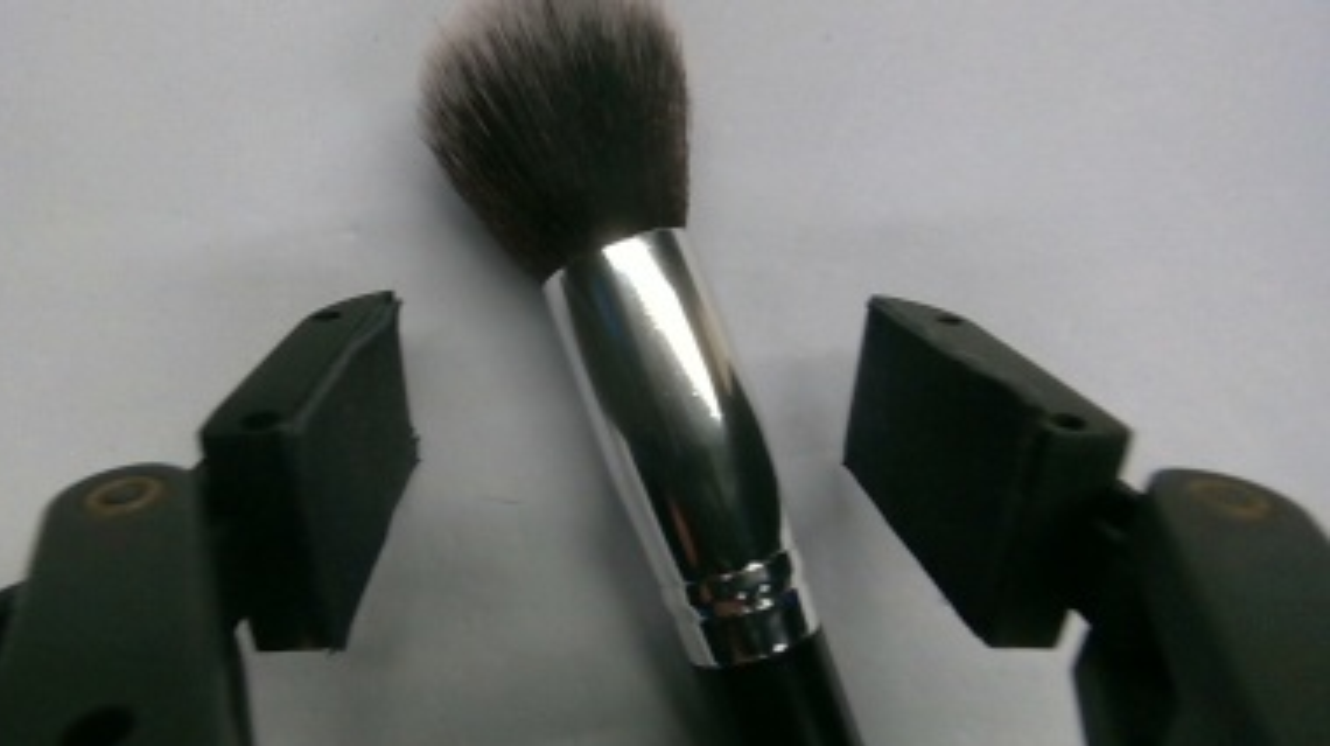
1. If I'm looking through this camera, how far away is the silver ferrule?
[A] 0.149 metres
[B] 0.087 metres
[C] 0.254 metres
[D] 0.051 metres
B
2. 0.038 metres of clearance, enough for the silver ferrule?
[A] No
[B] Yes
B
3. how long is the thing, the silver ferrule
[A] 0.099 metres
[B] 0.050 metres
B
